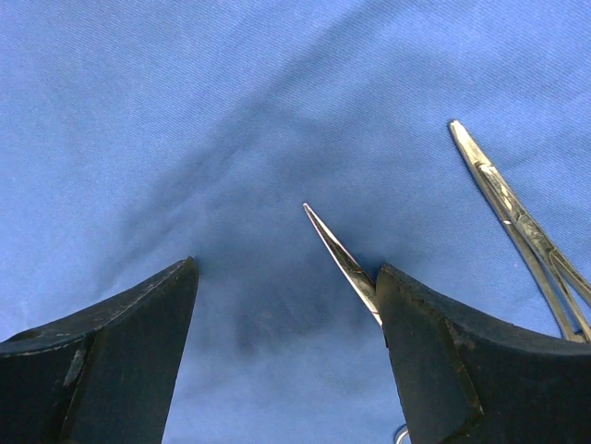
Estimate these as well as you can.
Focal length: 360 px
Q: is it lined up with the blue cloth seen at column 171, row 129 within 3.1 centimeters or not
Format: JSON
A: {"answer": false}
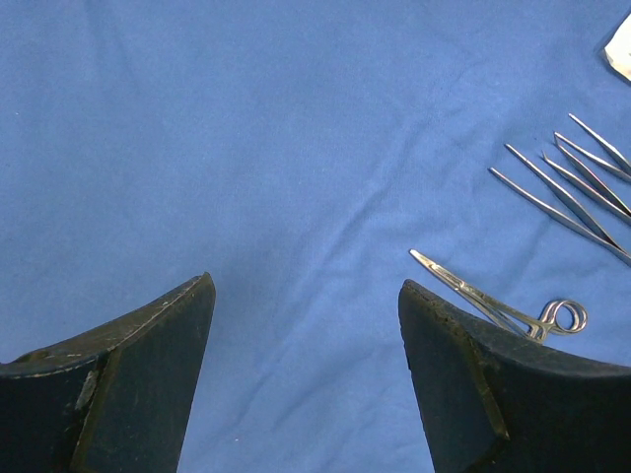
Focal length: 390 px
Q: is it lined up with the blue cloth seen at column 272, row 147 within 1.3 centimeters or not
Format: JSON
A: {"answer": false}
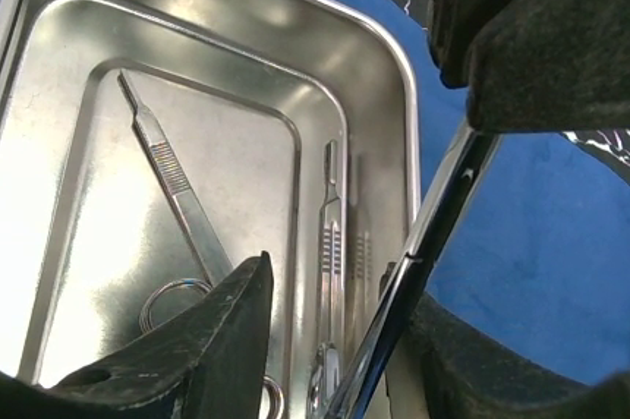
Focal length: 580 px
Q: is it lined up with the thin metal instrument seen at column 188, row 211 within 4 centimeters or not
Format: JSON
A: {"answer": false}
